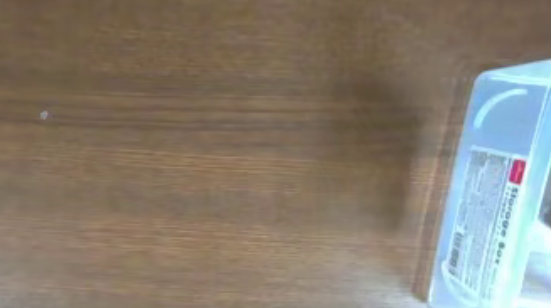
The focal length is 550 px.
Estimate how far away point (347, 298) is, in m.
0.365
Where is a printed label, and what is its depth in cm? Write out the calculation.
Pixel: (481, 248)
Edge pixels: (470, 290), (499, 152)
Size in pixels = √((499 - 470)² + (290 - 152)²) = 141 px
True size ≈ 7.7 cm
Distance = focal length × true size / size in pixels = 550 × 7.7 / 141 = 30.0 cm
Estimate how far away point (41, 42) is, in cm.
33.9
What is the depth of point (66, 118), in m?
0.345
